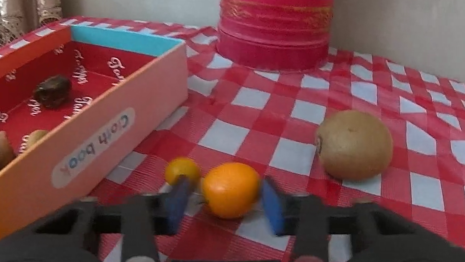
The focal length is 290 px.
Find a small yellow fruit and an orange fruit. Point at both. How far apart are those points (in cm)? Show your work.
Small yellow fruit: pixel (182, 166), depth ≈ 17.3 cm
Orange fruit: pixel (231, 187), depth ≈ 15.1 cm
Gap in the image plane ≈ 3.1 cm
Depth gap = 17.3 − 15.1 = 2.2 cm
Total distance = √(gap in the image plane² + depth gap²) = √(3.1² + 2.2²) = 3.8 cm
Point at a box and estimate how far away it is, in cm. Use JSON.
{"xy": [129, 79], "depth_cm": 18.1}
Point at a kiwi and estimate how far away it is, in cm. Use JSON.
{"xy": [353, 140], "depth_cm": 17.2}
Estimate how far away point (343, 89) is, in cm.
29.2
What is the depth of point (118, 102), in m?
0.177
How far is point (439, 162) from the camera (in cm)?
19.6
